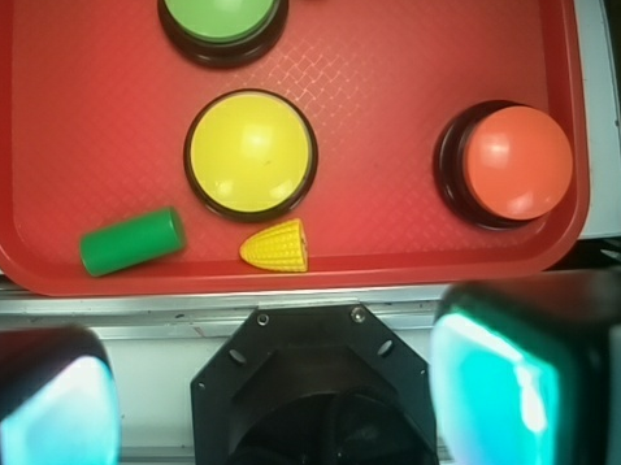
Q1. Would a ruler show the yellow button near (251, 153) as wider than 50 millimeters? Answer yes or no.
A1. Yes.

Q2. Range to the tray (mm)? A rough figure will do.
A2. 294 millimeters.

Q3. How far is the orange button near (517, 161) from where the picture was taken (mm)? A rough figure will do.
A3. 265 millimeters.

